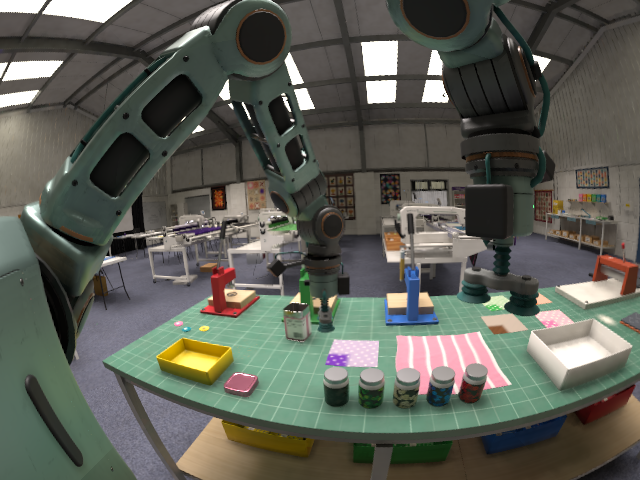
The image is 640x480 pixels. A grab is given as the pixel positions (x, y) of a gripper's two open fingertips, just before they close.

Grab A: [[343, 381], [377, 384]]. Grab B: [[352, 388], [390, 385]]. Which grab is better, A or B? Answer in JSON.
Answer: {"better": "B", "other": "finger_hits_object"}

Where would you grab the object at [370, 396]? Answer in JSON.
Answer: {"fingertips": [[354, 385], [388, 385]]}

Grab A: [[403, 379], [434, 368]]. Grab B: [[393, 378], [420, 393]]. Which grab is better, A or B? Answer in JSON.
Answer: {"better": "B", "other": "finger_hits_object"}

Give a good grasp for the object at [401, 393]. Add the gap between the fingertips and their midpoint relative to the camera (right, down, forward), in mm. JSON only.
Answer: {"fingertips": [[390, 384], [423, 386]], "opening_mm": 75, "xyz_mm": [191, 321, 498]}

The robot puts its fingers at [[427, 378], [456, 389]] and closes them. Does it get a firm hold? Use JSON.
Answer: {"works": true}

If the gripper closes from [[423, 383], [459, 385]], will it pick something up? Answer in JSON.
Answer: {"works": true}

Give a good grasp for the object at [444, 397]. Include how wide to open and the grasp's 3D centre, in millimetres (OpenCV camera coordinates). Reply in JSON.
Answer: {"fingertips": [[425, 381], [458, 386]], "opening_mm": 77, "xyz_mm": [269, 319, 481]}

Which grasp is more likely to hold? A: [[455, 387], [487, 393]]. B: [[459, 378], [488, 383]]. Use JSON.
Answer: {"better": "B", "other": "slips"}

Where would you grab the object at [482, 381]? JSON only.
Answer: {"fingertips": [[458, 378], [489, 383]]}

